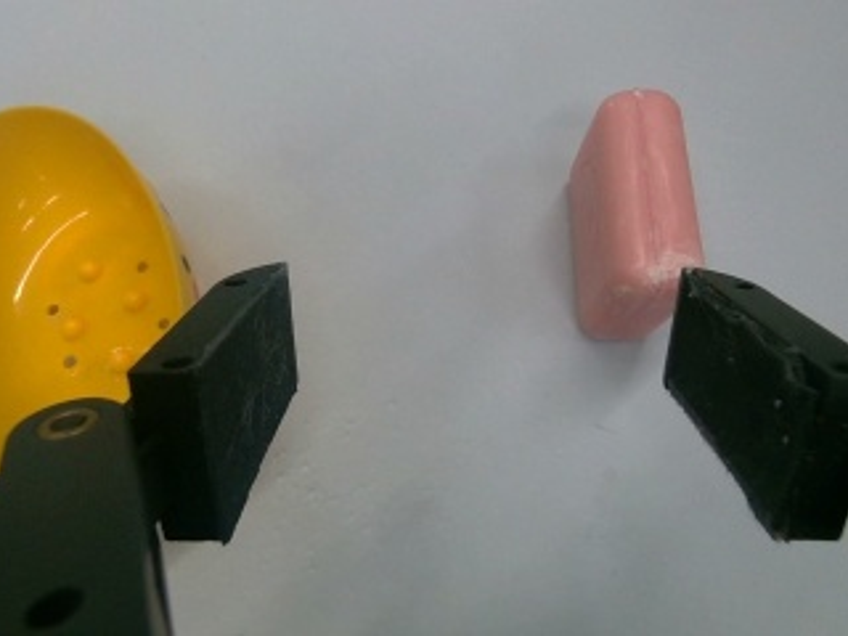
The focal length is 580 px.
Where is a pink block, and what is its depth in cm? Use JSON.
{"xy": [634, 223], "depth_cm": 18.0}
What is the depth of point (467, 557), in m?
0.19
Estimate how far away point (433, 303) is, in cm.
22.4
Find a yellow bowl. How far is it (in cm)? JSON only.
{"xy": [49, 276], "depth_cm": 19.7}
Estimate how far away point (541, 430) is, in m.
0.21
